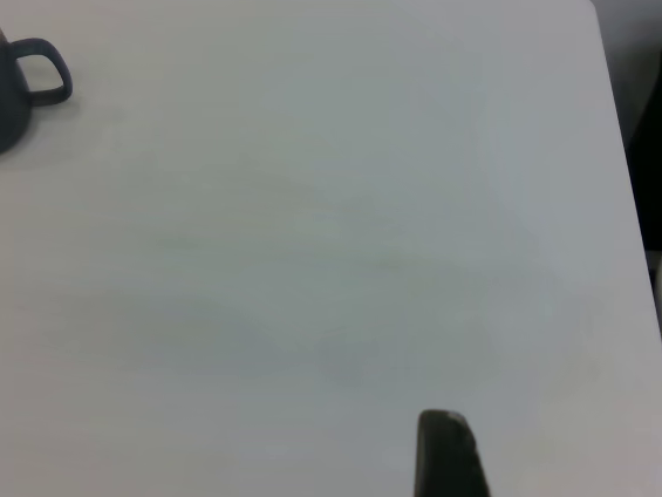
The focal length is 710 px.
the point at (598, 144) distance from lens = 626 mm
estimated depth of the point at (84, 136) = 578 mm
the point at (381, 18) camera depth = 686 mm
